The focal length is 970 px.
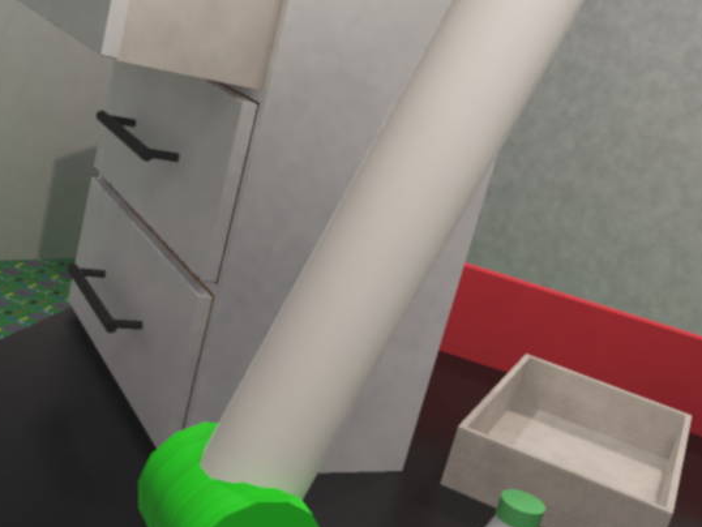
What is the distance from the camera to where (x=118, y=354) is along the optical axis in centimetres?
91.5

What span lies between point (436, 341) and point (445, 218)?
49.6cm

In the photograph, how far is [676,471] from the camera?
0.920 meters

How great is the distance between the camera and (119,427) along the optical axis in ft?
2.783

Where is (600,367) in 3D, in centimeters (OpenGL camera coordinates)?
(32.0, -13.3, -123.7)

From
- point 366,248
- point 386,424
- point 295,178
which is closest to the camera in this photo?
point 366,248

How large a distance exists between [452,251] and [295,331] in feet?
1.546

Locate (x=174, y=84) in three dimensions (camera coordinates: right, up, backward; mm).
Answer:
(-155, 157, -851)

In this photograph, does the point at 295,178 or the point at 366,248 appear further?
the point at 295,178

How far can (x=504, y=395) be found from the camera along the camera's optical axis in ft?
3.470

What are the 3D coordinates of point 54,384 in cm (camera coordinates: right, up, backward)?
(-27.5, -11.2, -89.6)

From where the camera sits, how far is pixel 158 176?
864 millimetres

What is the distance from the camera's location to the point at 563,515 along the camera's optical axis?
33.96 inches

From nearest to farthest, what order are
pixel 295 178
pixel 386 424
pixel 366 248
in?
pixel 366 248
pixel 295 178
pixel 386 424

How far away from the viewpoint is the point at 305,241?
77.3 centimetres

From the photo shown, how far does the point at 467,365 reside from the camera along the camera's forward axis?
4.103ft

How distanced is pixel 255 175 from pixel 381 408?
0.261 m

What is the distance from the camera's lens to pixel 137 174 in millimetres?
914

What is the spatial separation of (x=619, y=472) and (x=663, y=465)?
0.280ft

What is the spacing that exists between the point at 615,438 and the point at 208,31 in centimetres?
70.2

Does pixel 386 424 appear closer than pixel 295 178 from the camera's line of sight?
No

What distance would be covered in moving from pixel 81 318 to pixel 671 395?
727mm
